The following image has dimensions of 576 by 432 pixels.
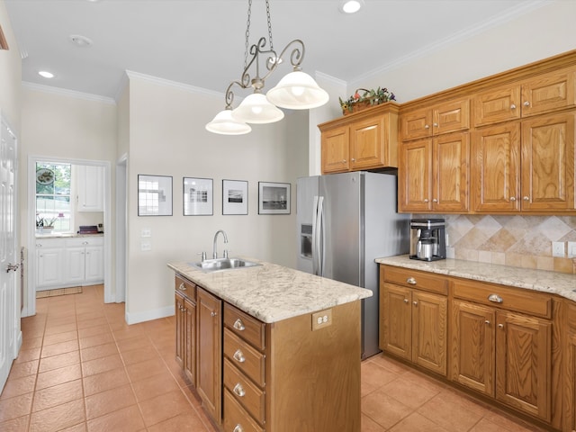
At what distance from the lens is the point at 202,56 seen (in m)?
3.52

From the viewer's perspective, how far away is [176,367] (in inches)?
113

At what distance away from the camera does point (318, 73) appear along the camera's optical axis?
12.6 ft

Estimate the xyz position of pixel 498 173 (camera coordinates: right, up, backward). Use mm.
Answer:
(1646, 335, -2461)

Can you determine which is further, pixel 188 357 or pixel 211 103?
pixel 211 103

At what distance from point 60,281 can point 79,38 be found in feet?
14.0

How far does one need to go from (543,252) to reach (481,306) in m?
0.75

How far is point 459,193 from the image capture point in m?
2.70

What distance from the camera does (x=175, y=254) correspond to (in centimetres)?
423

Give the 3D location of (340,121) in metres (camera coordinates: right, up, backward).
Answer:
(0.60, 1.07, -3.55)

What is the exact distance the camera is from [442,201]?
281cm

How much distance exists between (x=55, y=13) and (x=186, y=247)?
110 inches

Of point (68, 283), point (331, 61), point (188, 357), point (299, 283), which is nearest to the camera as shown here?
point (299, 283)

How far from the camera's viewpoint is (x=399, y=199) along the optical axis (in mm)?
3154

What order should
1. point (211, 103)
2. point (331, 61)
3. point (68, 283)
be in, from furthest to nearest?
1. point (68, 283)
2. point (211, 103)
3. point (331, 61)

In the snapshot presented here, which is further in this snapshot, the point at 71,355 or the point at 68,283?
the point at 68,283

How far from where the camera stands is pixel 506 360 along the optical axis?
7.07 ft

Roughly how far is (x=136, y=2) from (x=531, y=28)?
10.7ft

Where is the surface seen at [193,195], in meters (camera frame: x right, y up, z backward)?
(-1.31, 0.28, -4.35)

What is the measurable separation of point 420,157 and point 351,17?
1397 millimetres

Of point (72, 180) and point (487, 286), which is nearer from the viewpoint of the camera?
point (487, 286)

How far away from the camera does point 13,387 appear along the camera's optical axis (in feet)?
8.24

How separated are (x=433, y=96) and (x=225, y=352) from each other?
2698 millimetres
